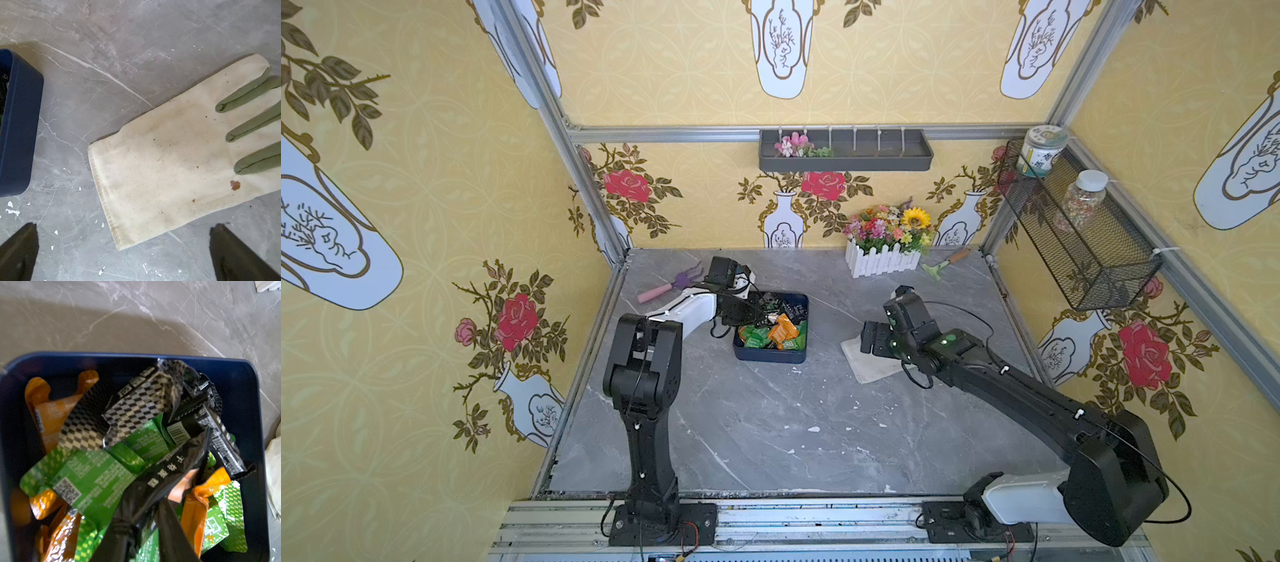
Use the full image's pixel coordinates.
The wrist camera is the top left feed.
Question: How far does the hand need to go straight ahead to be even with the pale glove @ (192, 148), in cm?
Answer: 12.7

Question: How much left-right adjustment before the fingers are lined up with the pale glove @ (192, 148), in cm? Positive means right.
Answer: 8.6

